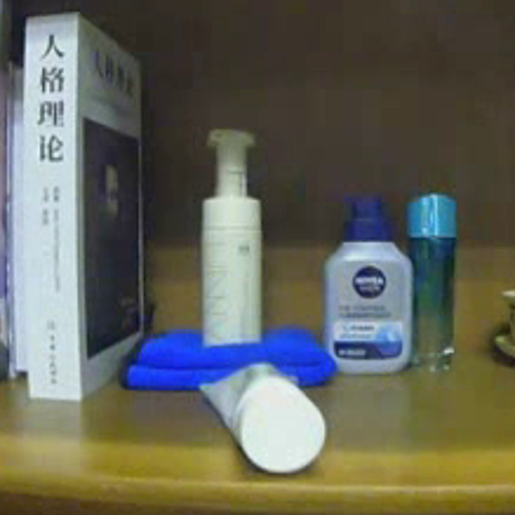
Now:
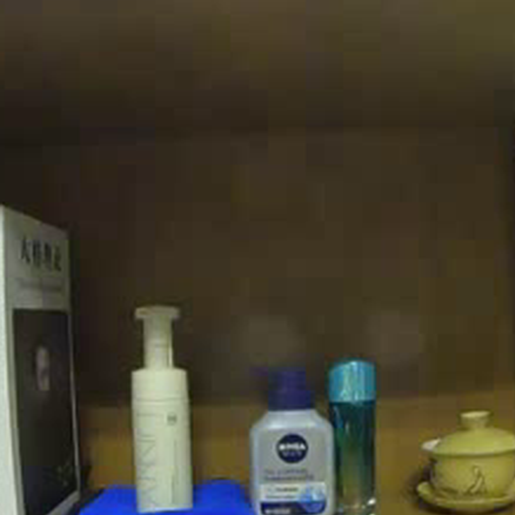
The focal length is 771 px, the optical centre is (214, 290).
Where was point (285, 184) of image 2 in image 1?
[365, 29]
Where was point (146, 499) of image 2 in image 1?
[214, 334]
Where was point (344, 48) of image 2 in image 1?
out of view
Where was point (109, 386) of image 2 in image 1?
[178, 221]
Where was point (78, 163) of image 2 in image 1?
[152, 3]
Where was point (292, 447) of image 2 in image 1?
[370, 282]
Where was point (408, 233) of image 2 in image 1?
[489, 83]
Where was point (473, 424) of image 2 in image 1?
out of view
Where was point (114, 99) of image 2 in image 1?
out of view
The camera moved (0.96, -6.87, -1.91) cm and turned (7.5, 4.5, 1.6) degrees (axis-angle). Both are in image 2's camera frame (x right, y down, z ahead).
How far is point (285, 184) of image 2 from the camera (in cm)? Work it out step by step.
In image 1: (365, 29)
Lens distortion: too large to triangulate
Depth by eye ~ 68.4 cm
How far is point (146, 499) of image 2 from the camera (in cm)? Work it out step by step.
In image 1: (214, 334)
Lens distortion: too large to triangulate
Depth by eye ~ 56.2 cm
